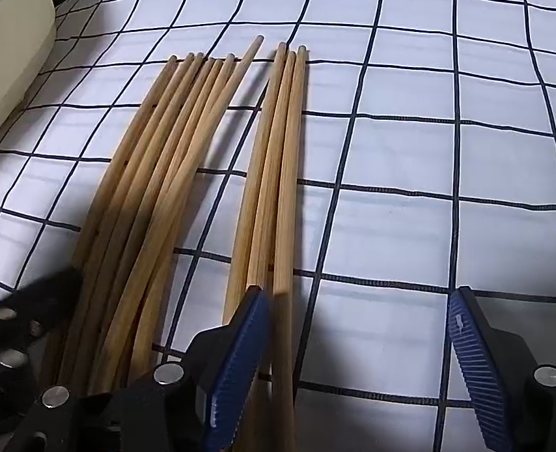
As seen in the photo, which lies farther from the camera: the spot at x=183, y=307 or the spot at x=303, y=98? spot at x=303, y=98
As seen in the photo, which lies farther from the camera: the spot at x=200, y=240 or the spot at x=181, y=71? spot at x=181, y=71
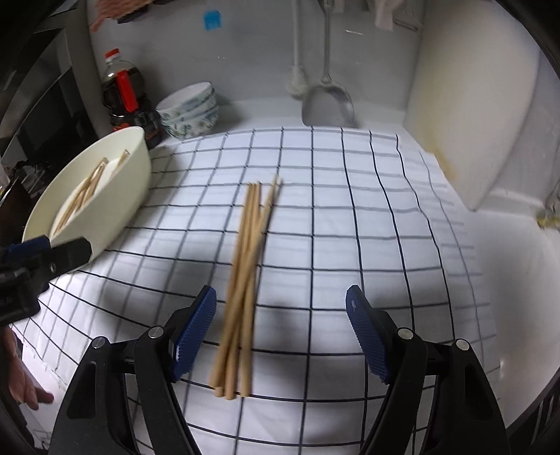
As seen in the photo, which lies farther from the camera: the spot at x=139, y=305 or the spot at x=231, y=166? spot at x=231, y=166
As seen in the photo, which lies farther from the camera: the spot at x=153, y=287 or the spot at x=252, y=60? spot at x=252, y=60
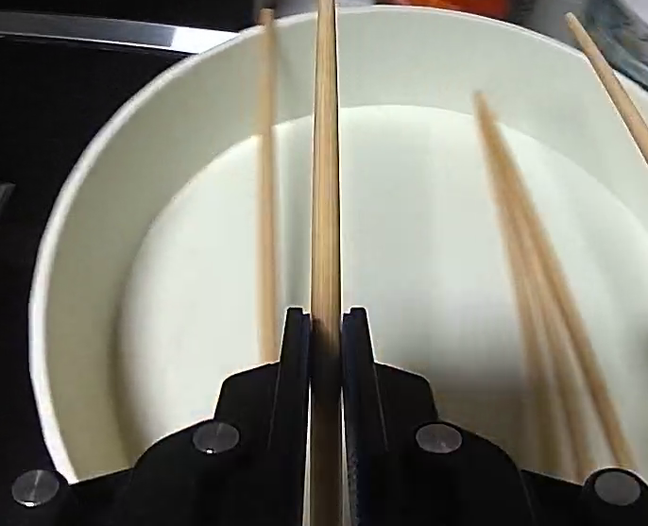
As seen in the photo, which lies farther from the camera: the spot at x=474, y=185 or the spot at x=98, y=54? spot at x=98, y=54
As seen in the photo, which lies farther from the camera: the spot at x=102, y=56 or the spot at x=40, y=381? spot at x=102, y=56
